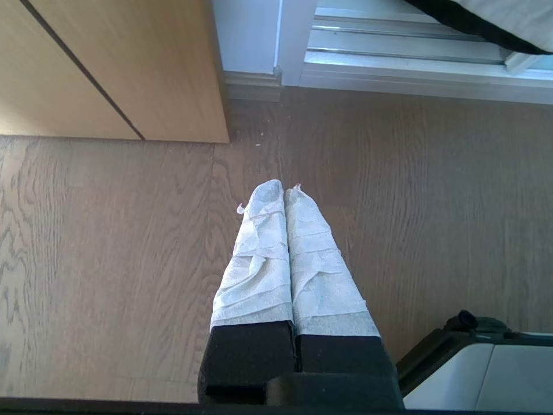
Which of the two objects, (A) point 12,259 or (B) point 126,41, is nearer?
(B) point 126,41

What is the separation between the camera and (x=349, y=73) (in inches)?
27.20

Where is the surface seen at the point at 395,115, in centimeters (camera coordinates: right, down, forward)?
(22.3, -17.3, 73.5)

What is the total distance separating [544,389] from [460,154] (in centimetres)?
43.0

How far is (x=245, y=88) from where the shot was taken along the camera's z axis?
2.261 feet

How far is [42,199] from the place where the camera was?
2.144 feet

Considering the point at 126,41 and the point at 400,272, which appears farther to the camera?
the point at 400,272

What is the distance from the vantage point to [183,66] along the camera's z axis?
1.386 ft

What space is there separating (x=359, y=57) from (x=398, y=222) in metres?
0.300

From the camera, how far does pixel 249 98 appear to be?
0.718 metres

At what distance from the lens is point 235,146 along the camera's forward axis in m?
0.704

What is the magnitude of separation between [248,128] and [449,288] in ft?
1.519

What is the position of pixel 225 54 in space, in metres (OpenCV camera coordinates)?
(-0.082, -0.244, 0.600)

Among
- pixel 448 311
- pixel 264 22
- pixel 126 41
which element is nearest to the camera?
pixel 126 41

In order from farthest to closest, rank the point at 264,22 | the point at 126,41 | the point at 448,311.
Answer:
the point at 448,311 → the point at 264,22 → the point at 126,41

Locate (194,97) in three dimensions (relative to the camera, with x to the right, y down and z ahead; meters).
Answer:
(-0.111, -0.148, 0.502)

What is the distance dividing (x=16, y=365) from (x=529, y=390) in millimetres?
752

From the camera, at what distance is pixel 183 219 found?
2.208ft

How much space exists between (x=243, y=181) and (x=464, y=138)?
42.3 centimetres

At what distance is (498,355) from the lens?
421mm

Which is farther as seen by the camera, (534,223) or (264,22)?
(534,223)

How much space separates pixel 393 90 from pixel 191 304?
21.43 inches

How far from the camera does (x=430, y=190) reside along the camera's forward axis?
718 millimetres
